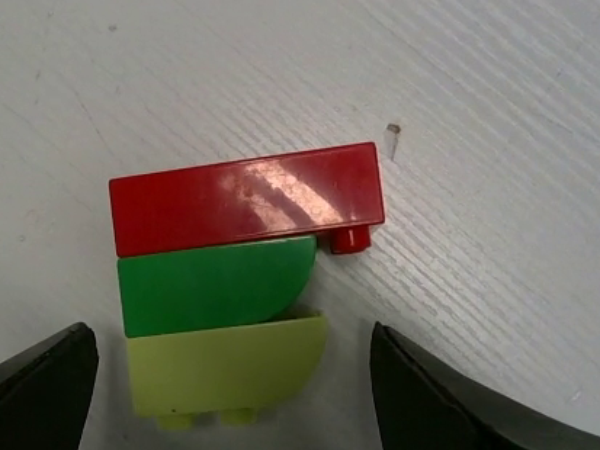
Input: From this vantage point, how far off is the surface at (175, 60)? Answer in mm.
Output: Roughly 170 millimetres from the viewpoint.
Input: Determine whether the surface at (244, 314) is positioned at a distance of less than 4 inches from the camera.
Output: no
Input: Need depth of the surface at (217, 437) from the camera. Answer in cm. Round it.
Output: 16 centimetres from the camera.
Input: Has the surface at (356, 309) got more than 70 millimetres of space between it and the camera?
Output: yes
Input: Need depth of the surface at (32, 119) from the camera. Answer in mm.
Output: About 170 millimetres from the camera.
